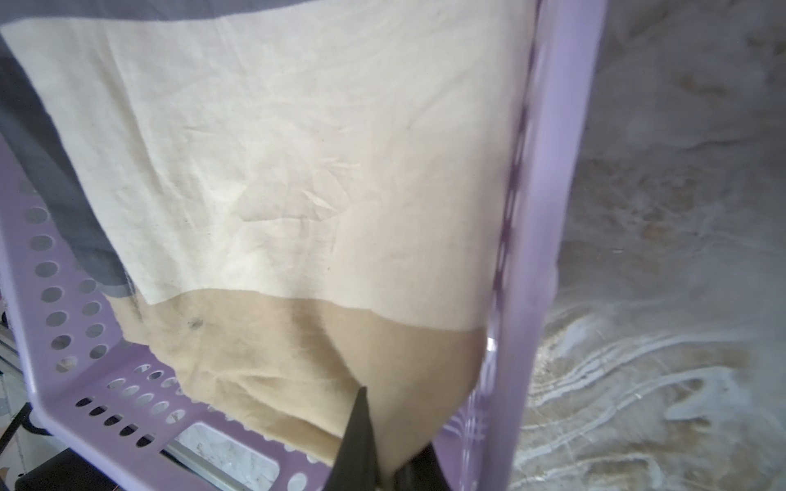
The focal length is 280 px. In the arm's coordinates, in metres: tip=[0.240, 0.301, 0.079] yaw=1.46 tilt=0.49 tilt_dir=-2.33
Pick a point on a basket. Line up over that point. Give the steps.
Basket: pixel (107, 397)
Where the gripper would land: (434, 324)
Gap right in the picture: about -0.180 m
Gap up in the picture: about -0.048 m
Picture right, in the arm's axes = (cos(yaw), sin(yaw)) = (cos(1.46), sin(1.46)) = (0.111, 0.994)
Picture up, in the arm's axes = (-sin(yaw), cos(yaw)) = (-0.994, 0.111)
Move = gap right * picture right + gap up * picture up = -0.180 * (0.111, 0.994) + (-0.048) * (-0.994, 0.111) = (0.028, -0.184) m
Target = tip + move = (0.240, 0.301) + (0.028, -0.184) = (0.268, 0.117) m
Length of the move = sqrt(0.028^2 + (-0.184)^2) = 0.186 m
Lined up before moving (within 0.02 m)? 0.186 >= 0.02, so no
